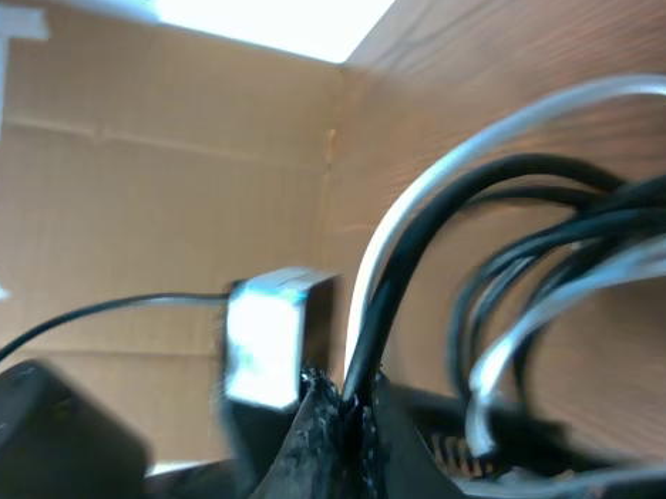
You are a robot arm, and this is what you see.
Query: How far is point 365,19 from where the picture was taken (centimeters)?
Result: 76.8 cm
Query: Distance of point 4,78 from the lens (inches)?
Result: 29.3 in
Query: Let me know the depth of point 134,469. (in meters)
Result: 0.175 m
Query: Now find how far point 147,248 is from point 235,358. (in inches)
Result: 28.5 in
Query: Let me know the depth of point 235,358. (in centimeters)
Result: 15.5 cm
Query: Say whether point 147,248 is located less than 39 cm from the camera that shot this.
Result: no
